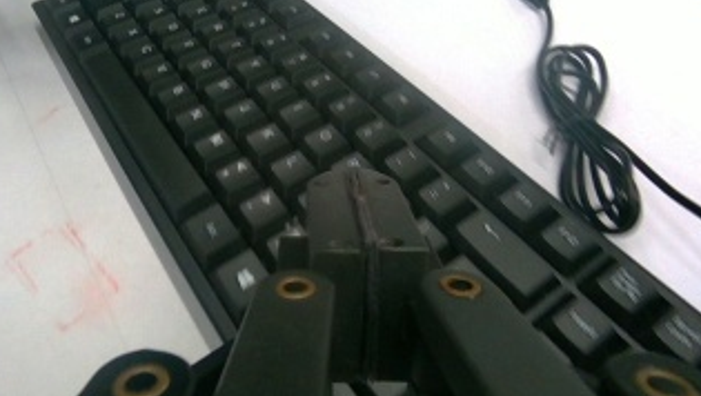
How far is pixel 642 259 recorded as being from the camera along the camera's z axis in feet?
0.65

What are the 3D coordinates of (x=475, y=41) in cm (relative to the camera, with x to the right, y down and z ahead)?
(7.0, -9.0, 28.0)

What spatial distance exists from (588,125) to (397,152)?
0.295 feet

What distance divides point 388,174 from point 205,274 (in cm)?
7.8

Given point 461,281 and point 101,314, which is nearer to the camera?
point 461,281

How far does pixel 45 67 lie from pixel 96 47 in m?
0.04

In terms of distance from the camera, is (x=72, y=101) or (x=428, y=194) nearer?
(x=428, y=194)

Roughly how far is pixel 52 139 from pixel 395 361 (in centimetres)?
20.6

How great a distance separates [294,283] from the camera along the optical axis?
0.236 ft

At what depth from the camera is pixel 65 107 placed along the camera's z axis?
22.7 centimetres

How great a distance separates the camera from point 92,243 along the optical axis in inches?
7.20

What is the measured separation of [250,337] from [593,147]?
0.20m

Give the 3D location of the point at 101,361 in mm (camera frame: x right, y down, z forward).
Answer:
(-84, 55, 157)

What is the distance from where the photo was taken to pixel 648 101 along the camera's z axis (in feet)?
0.85

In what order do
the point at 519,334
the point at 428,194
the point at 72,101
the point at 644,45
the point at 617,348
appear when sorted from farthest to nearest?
the point at 644,45, the point at 72,101, the point at 428,194, the point at 617,348, the point at 519,334

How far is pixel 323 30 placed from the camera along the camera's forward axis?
240 millimetres

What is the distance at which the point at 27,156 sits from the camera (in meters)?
0.21

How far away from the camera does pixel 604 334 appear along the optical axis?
15.3 centimetres

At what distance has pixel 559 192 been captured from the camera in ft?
0.71

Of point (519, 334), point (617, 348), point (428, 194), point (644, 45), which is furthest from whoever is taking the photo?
point (644, 45)

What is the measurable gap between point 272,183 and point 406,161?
0.05 m

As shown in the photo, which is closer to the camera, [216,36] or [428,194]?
[428,194]

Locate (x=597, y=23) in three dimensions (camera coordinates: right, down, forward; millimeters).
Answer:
(147, -105, 301)
